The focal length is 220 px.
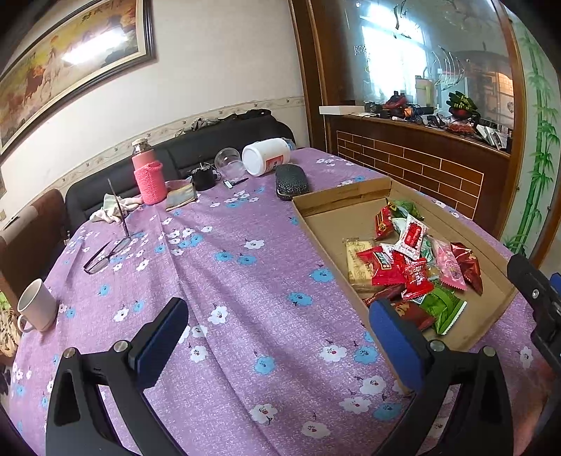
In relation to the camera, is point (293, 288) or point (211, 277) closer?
point (293, 288)

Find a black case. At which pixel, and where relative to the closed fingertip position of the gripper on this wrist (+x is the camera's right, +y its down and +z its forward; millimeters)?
(290, 182), offset (23, -135, 267)

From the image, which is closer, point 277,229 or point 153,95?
point 277,229

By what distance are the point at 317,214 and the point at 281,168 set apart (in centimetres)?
16.8

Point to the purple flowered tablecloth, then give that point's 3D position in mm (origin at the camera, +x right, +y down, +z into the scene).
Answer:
(245, 280), at (-40, 53, 250)

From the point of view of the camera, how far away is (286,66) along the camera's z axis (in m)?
1.45

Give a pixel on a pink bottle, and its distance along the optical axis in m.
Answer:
[149,172], 0.479 m

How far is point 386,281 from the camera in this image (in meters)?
0.19

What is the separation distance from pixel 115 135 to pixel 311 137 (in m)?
1.58

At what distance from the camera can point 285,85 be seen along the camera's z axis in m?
1.55

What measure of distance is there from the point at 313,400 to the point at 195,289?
0.612 ft

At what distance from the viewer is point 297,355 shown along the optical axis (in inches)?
6.62

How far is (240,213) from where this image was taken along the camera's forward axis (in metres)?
0.39

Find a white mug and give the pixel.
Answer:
(36, 305)

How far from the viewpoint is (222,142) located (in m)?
1.40

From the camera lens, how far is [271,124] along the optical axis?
148.5cm

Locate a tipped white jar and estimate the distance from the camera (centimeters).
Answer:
(266, 156), 50.7 centimeters

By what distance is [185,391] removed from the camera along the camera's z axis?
0.470ft

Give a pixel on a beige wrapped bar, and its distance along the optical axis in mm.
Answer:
[357,263], 235 mm

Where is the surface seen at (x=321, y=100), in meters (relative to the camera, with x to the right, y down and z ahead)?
(0.307, -0.974, 1.302)

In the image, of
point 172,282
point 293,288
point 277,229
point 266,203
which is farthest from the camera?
point 266,203

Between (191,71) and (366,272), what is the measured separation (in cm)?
180.1

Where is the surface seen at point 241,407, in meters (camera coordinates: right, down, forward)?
(-0.030, 0.138, 0.132)
